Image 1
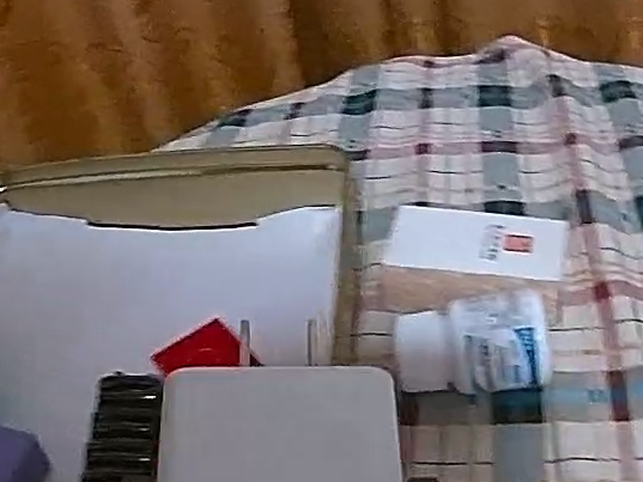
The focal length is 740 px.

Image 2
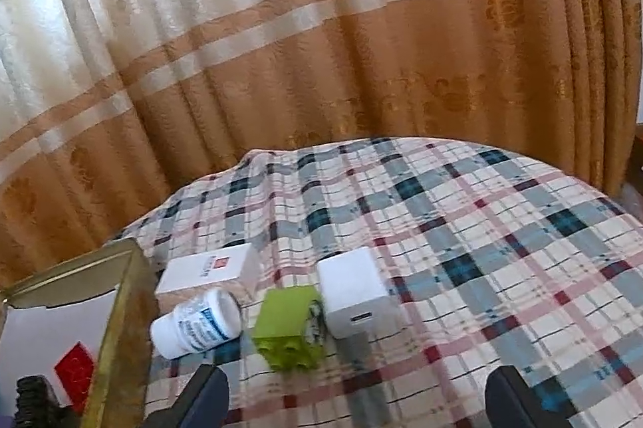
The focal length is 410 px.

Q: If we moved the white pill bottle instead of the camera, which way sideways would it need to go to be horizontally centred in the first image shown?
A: left
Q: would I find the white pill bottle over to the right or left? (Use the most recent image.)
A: left
